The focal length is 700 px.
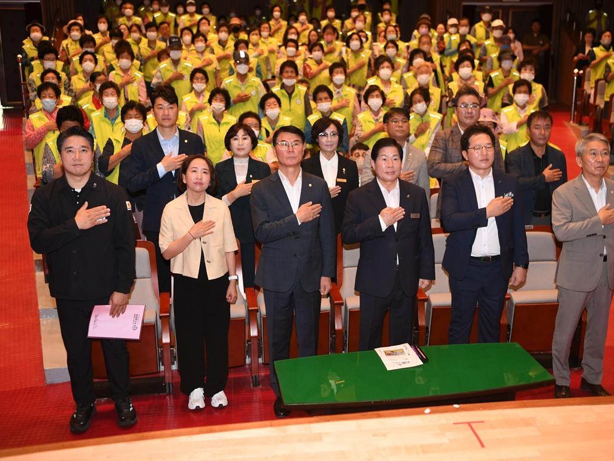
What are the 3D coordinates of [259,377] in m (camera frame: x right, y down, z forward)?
(-0.31, 0.94, 4.54)

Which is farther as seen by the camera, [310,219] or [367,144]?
[367,144]

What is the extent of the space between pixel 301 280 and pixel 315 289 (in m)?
0.10

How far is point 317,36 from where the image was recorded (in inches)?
437

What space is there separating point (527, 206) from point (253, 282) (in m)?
2.13

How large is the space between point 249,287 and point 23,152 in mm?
5699

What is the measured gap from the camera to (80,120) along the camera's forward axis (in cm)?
516

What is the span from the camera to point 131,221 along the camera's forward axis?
3.91m

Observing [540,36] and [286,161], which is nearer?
[286,161]

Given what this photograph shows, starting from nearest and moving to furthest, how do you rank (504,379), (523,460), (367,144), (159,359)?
(523,460) < (504,379) < (159,359) < (367,144)

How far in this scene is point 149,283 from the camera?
4.62 metres

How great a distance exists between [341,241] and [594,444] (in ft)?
7.20

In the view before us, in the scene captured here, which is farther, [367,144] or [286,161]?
[367,144]

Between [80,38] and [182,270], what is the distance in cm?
791

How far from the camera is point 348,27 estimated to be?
12.9 m

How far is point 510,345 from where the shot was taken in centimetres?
390

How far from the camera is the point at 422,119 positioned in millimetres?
6820

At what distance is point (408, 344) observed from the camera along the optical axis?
3871 mm

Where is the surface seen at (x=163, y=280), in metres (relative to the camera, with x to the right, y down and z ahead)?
(-0.98, 0.34, 4.84)

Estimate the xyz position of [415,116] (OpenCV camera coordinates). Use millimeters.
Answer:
(1062, -1114, 6848)

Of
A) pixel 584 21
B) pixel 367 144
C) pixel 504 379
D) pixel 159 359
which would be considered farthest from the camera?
pixel 584 21

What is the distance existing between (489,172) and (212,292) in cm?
179

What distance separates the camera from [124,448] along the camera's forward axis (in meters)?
2.97
